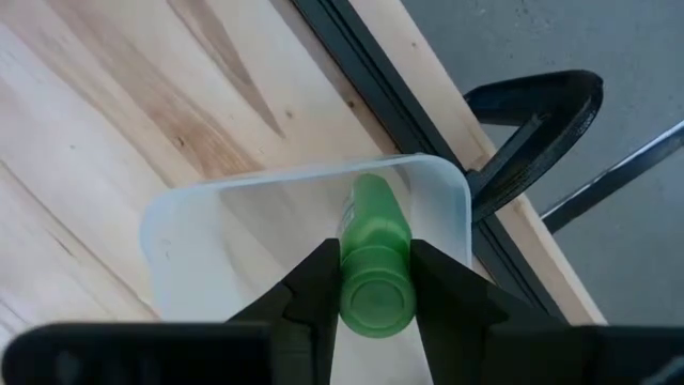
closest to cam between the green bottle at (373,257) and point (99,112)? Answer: The green bottle at (373,257).
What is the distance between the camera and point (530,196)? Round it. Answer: 111 cm.
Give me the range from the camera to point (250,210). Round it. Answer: 20 cm.
